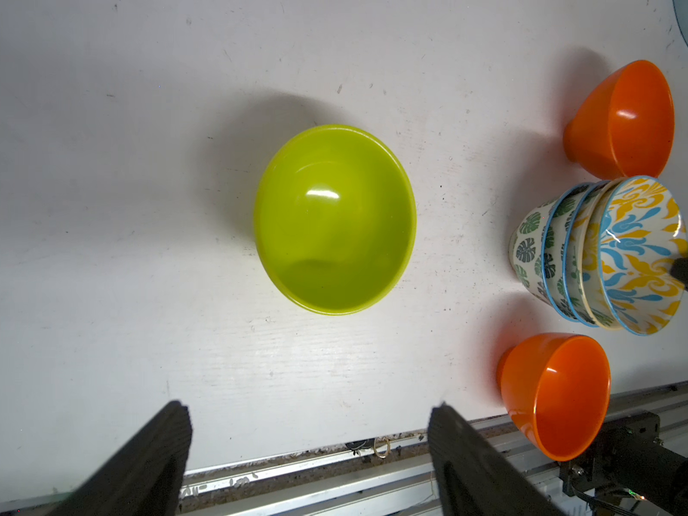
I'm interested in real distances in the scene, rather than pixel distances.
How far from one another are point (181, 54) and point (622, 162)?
1.470ft

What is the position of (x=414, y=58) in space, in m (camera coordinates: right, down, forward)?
(0.061, -0.167, 0.263)

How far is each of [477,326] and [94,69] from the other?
377 mm

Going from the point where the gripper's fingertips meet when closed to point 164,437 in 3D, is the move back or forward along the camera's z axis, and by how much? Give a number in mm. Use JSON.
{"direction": "back", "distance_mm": 20}

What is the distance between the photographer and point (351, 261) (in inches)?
8.90

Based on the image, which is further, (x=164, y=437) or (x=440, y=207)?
(x=440, y=207)

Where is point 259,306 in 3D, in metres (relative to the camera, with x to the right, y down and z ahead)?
(-0.067, 0.035, 0.220)

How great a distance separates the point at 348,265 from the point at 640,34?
487 millimetres

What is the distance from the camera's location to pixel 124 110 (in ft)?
0.569

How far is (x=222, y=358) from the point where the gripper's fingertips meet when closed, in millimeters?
144

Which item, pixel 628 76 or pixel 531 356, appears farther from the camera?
pixel 628 76

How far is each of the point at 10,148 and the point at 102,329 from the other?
0.380 ft

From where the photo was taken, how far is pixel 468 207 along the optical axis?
0.302 meters

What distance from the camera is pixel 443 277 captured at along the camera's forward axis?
11.62 inches

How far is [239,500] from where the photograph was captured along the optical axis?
229 mm

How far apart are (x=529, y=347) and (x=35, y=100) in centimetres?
43.1

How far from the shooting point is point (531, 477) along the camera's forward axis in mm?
368

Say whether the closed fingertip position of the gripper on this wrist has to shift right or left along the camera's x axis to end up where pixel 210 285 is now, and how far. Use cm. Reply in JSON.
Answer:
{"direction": "left", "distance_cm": 8.9}

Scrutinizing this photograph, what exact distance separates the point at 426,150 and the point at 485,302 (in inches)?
6.29

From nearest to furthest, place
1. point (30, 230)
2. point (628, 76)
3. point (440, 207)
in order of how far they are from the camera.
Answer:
point (30, 230)
point (440, 207)
point (628, 76)

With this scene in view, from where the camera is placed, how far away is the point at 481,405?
330 mm

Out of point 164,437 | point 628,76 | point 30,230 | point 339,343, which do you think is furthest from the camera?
point 628,76

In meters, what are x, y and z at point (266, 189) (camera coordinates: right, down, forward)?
(-0.045, -0.037, 0.163)

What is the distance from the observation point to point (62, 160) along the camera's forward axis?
161 millimetres

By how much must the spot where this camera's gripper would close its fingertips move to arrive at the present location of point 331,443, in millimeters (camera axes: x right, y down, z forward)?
(-2, 104, 161)

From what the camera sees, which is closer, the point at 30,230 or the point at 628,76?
the point at 30,230

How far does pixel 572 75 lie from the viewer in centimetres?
35.2
